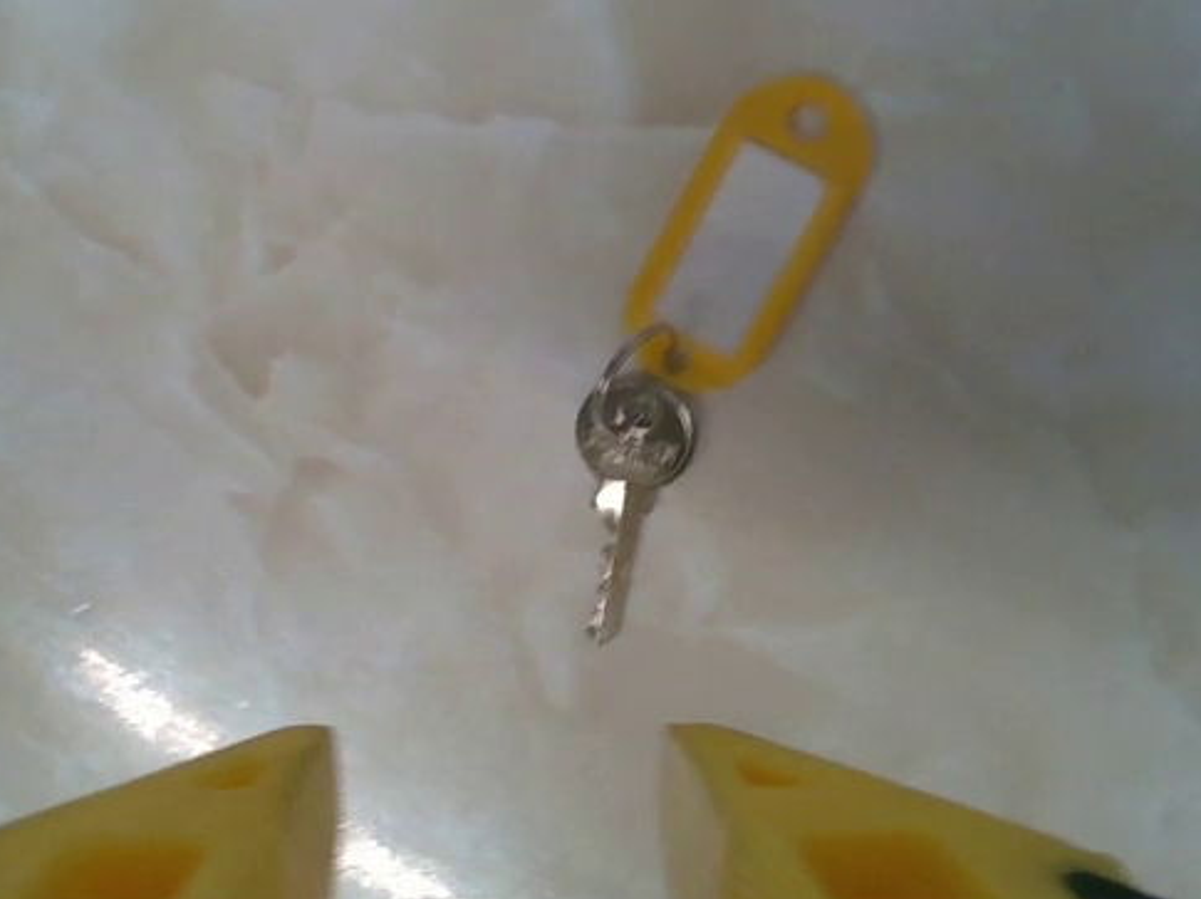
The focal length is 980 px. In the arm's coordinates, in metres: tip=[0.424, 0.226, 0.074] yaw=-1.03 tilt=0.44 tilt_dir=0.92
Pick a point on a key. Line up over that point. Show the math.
Key: at (615, 506)
Going straight down, the gripper lands at: (567, 609)
Offset right in the picture ~ 0.008 m
Offset up in the picture ~ 0.016 m
Picture right, in the arm's axes = (cos(yaw), sin(yaw)) = (cos(-1.03), sin(-1.03)) = (0.515, -0.857)
Picture up, in the arm's axes = (-sin(yaw), cos(yaw)) = (0.857, 0.515)
Move = offset right * picture right + offset up * picture up = 0.008 * (0.515, -0.857) + 0.016 * (0.857, 0.515) = (0.018, 0.001) m
New position = tip + move = (0.424, 0.226) + (0.018, 0.001) = (0.442, 0.227) m
Length of the move = sqrt(0.018**2 + 0.001**2) = 0.018 m
Lined up before the move (within 0.02 m)? 0.018 < 0.02, so yes
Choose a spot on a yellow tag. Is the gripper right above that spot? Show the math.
Yellow tag: at (744, 241)
Going straight down, the gripper lands at: (567, 609)
Offset right in the picture ~ 0.027 m
Offset up in the picture ~ 0.057 m
Picture right, in the arm's axes = (cos(yaw), sin(yaw)) = (cos(-1.03), sin(-1.03)) = (0.515, -0.857)
Picture up, in the arm's axes = (-sin(yaw), cos(yaw)) = (0.857, 0.515)
Move = offset right * picture right + offset up * picture up = 0.027 * (0.515, -0.857) + 0.057 * (0.857, 0.515) = (0.063, 0.006) m
New position = tip + move = (0.424, 0.226) + (0.063, 0.006) = (0.487, 0.232) m
Length of the move = sqrt(0.063**2 + 0.006**2) = 0.063 m
Lined up (within 0.02 m)? 0.063 >= 0.02, so no
